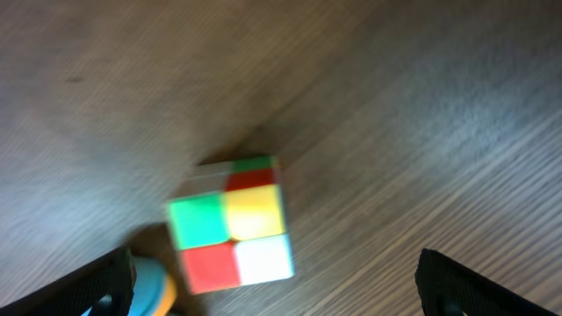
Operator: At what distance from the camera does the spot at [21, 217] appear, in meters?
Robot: 0.174 m
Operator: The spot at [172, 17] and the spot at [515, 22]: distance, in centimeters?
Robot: 18.8 cm
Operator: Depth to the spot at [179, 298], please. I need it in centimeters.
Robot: 19.5 cm
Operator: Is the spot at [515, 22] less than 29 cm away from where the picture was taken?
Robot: yep
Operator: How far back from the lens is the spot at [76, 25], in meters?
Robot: 0.147 m
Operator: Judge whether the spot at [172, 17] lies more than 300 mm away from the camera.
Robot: nope
